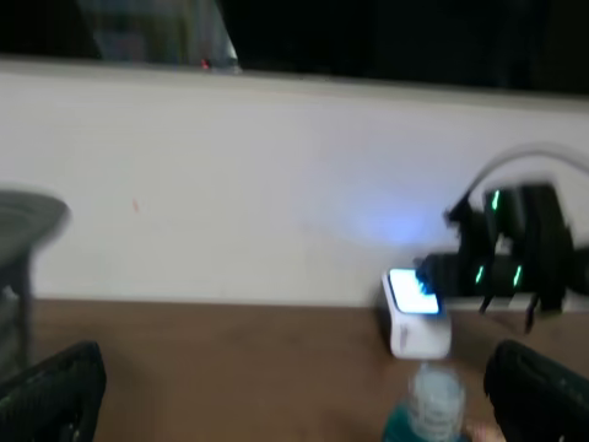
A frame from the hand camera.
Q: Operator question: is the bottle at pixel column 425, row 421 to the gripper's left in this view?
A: no
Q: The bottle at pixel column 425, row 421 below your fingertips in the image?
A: Yes.
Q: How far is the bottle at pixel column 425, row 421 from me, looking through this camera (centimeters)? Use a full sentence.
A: The bottle at pixel column 425, row 421 is at a depth of 26.9 centimeters.
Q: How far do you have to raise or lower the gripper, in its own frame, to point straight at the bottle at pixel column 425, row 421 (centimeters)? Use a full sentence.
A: For the arm to point straight at the bottle at pixel column 425, row 421, its up/down shift in the gripper's own frame is 16.8 centimeters down.
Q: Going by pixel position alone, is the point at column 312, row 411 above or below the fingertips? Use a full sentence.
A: The point at column 312, row 411 appears below the fingertips in the picture.
